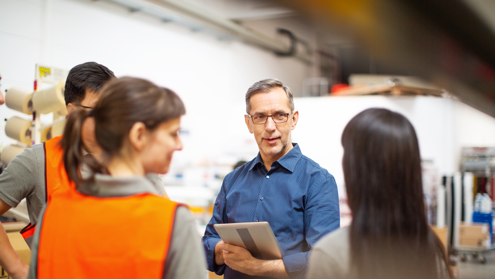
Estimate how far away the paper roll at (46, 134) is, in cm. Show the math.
Opposite edges: (46, 125), (45, 141)
Real size ≈ 11.1 cm
Size in the image = √((46 − 45)² + (141 − 125)²) = 16 px
Focal length ≈ 350 px
Depth = focal length × real size ÷ size in the image = 350 × 11.1 ÷ 16 = 242.8 cm
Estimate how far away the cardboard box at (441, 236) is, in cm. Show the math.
Opposite edges: (431, 225), (447, 252)
Real size ≈ 26.0 cm
Size in the image = √((447 − 431)² + (252 − 225)²) = 31 px
Depth = focal length × real size ÷ size in the image = 350 × 26.0 ÷ 31 = 293.5 cm
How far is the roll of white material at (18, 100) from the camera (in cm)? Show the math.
Opposite edges: (4, 101), (31, 101)
Real size ≈ 20.0 cm
Size in the image = 31 − 4 = 27 px
Depth = focal length × real size ÷ size in the image = 350 × 20.0 ÷ 27 = 259.3 cm
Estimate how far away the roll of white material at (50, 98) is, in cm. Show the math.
Opposite edges: (32, 106), (63, 93)
Real size ≈ 22.1 cm
Size in the image = √((63 − 32)² + (106 − 93)²) = 34 px
Depth = focal length × real size ÷ size in the image = 350 × 22.1 ÷ 34 = 227.5 cm
